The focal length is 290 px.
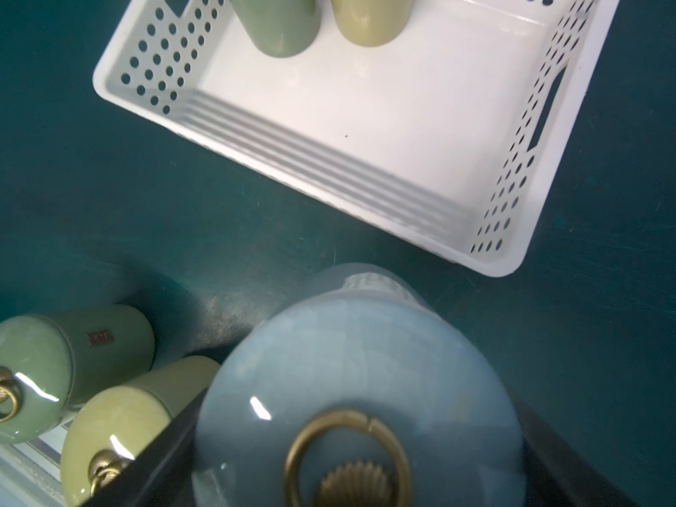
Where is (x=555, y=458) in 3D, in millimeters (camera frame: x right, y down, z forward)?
(47, 41, 63)

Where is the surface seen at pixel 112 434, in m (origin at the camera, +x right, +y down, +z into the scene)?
(-0.142, 0.106, 0.189)

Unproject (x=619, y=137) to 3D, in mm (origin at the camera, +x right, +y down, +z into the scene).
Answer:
(260, -100, 258)

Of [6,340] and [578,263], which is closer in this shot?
[6,340]

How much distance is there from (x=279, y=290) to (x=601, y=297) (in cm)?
28.9

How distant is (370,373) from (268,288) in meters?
0.225

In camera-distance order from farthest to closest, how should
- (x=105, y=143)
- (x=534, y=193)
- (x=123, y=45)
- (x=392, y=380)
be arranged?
1. (x=105, y=143)
2. (x=123, y=45)
3. (x=534, y=193)
4. (x=392, y=380)

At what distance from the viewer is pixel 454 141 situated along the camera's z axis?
0.899 feet

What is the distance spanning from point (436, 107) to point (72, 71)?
401 mm

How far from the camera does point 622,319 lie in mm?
248

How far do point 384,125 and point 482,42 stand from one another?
0.409 feet

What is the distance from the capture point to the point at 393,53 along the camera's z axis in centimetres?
28.6

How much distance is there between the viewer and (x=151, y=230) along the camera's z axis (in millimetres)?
297

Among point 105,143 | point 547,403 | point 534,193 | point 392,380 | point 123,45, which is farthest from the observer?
point 105,143

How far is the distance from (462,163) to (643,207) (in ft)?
0.530

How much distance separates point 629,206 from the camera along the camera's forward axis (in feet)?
0.831

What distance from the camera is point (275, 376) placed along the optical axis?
0.232 feet

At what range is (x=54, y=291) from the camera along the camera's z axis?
0.989 ft

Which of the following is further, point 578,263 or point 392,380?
point 578,263

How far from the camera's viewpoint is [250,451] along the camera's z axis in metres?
0.070

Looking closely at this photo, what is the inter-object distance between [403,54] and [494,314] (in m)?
0.251

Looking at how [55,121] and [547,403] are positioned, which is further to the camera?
[55,121]

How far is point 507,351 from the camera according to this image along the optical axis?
0.256m
